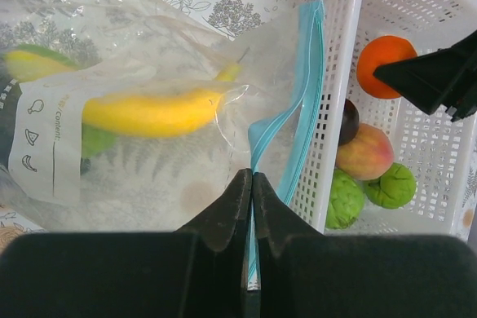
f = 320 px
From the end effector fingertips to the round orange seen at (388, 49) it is 28.4cm.
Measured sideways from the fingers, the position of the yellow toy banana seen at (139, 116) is 8.8cm to the left.
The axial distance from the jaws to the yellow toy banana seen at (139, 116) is 8.9cm.
